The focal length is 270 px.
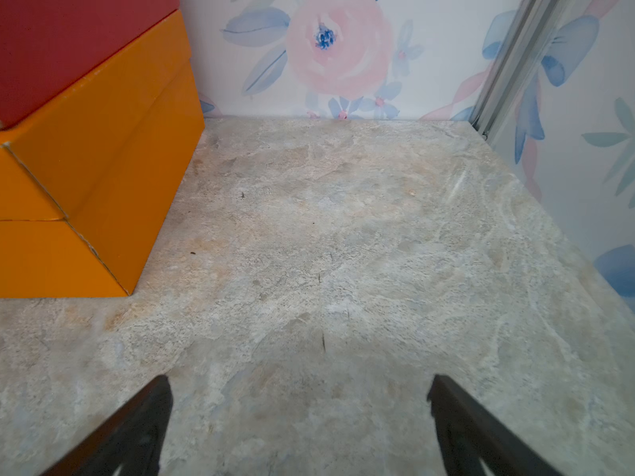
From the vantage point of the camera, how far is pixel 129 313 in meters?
0.185

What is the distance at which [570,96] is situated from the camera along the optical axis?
0.305m

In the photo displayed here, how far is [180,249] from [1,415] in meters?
0.131

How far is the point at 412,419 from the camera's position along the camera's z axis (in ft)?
0.508

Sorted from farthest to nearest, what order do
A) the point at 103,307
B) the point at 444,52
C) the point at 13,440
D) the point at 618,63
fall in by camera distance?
the point at 444,52, the point at 618,63, the point at 103,307, the point at 13,440

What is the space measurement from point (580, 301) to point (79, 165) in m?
0.351

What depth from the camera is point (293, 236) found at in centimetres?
24.1

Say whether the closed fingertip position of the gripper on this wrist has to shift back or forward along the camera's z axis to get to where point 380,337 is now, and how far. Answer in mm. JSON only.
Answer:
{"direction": "forward", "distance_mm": 90}

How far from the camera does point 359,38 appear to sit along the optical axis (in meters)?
0.356

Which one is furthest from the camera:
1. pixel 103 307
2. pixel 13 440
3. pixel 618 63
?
pixel 618 63

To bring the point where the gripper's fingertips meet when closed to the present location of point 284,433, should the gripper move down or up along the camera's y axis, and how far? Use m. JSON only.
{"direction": "down", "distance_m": 0.050}

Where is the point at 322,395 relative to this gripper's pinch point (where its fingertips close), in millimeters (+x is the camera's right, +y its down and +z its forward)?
(6, 37, 65)

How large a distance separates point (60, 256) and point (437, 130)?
427 mm

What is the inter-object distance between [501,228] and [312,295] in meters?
0.196

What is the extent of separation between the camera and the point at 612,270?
0.878 ft

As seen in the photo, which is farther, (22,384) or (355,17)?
(355,17)

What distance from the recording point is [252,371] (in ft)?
0.547

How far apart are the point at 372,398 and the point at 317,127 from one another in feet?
1.039

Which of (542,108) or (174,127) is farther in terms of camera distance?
(542,108)

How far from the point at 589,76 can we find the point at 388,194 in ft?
0.770

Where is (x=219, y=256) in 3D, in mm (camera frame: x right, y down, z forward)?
(-83, 15, 221)

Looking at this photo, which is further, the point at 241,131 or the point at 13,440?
the point at 241,131

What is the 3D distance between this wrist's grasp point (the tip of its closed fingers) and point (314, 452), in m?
0.073

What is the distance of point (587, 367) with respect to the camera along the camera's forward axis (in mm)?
181

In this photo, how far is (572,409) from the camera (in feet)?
0.539

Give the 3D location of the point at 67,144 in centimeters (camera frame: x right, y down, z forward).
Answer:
(-13.1, -4.5, 13.5)

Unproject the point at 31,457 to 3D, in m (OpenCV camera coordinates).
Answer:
(-0.149, 0.107, 0.133)
